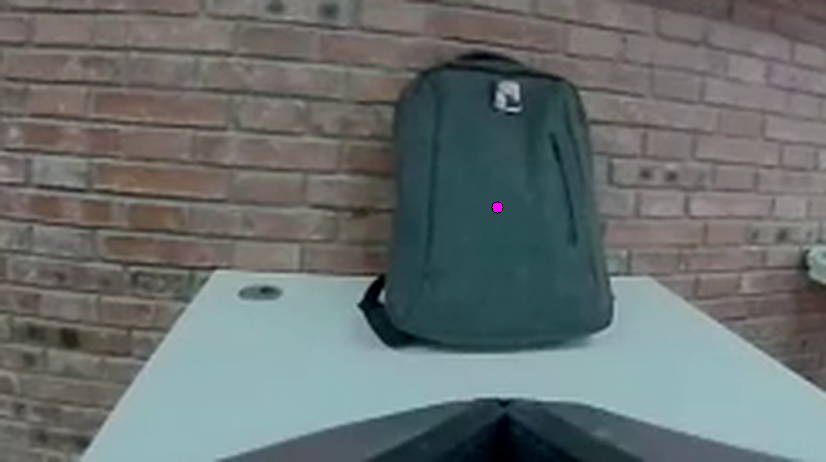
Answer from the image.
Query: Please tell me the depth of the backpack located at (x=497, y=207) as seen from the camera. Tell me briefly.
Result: Estimated at 0.620 meters.
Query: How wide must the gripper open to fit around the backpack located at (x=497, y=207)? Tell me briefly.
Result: Probably around 0.263 meters.
